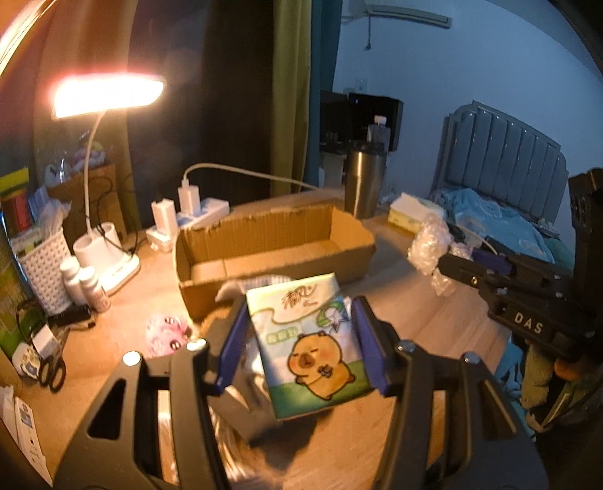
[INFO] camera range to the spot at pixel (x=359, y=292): 32 cm.
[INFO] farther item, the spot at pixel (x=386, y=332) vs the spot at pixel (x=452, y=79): The spot at pixel (x=452, y=79).
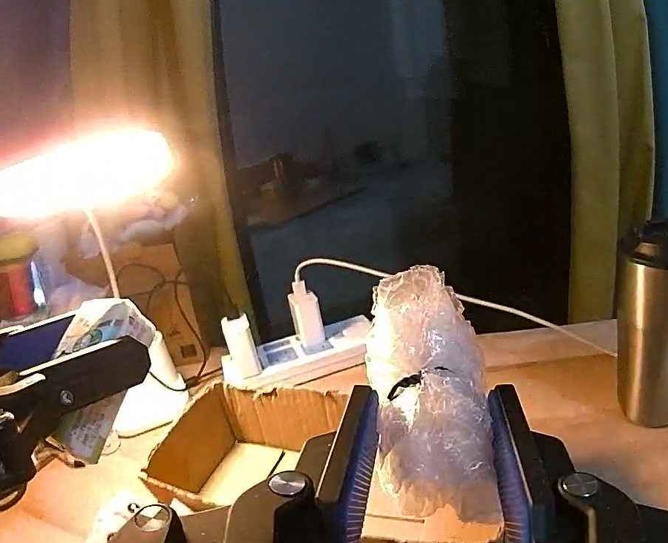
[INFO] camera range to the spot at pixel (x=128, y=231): 56 cm.
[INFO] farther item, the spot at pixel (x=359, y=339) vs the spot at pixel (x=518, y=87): The spot at pixel (x=518, y=87).
